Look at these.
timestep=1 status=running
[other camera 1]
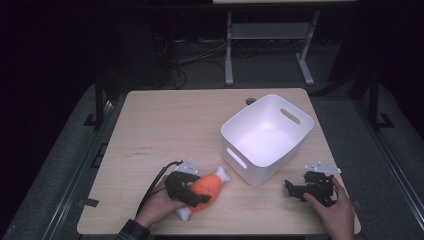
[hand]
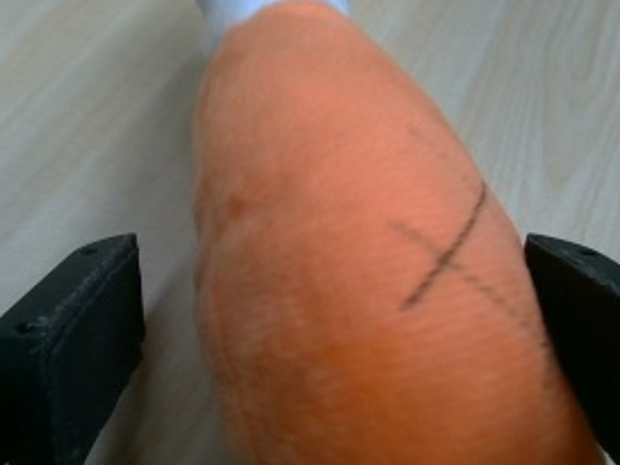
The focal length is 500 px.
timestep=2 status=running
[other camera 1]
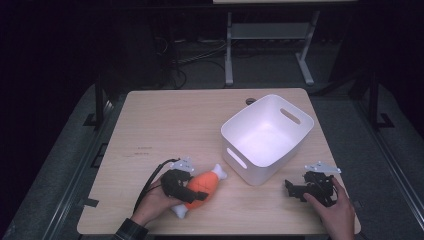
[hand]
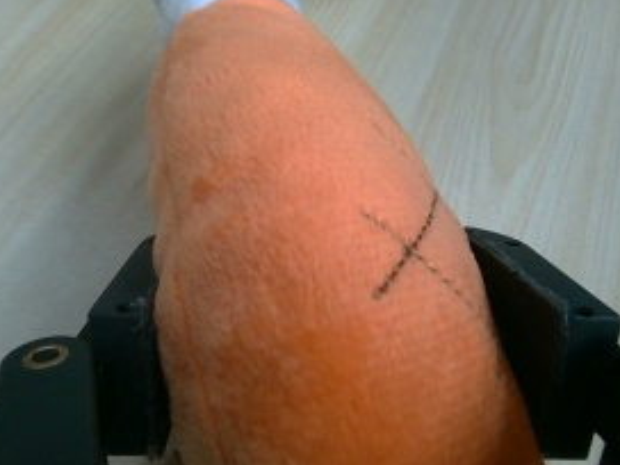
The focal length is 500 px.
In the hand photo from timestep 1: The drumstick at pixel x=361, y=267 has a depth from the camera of 7.3 centimetres.
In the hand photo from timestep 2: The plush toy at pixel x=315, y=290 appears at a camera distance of 6.2 centimetres.
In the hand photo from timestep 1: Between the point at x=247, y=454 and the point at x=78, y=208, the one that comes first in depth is the point at x=247, y=454.
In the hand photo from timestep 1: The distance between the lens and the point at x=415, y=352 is 7.0 centimetres.
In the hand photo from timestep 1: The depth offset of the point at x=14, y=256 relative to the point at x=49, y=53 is -2.3 centimetres.
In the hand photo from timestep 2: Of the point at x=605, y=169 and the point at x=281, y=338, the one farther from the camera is the point at x=605, y=169.
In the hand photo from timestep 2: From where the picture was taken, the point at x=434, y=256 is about 7.2 centimetres away.
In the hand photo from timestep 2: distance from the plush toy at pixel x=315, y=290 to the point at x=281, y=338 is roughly 0.7 centimetres
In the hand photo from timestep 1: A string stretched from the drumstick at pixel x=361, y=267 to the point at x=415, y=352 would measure 1.4 centimetres.
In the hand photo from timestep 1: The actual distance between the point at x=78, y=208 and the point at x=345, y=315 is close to 7.8 centimetres.
